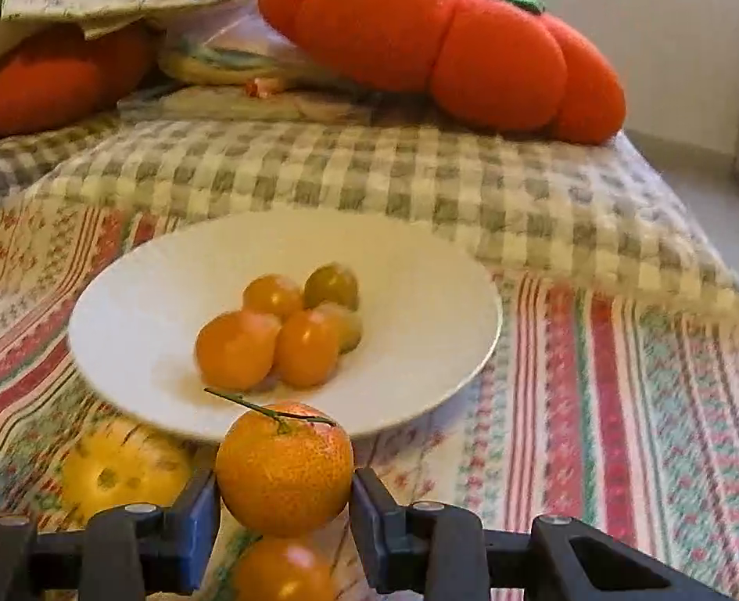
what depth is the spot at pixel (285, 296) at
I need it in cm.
30.0 centimeters.

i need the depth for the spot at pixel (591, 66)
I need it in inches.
18.0 inches.

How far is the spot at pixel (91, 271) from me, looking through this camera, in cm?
38.1 centimeters.

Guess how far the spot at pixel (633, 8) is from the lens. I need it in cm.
179.3 centimeters.

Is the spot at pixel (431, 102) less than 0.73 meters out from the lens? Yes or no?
Yes.

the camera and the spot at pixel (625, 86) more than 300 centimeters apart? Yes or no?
No.

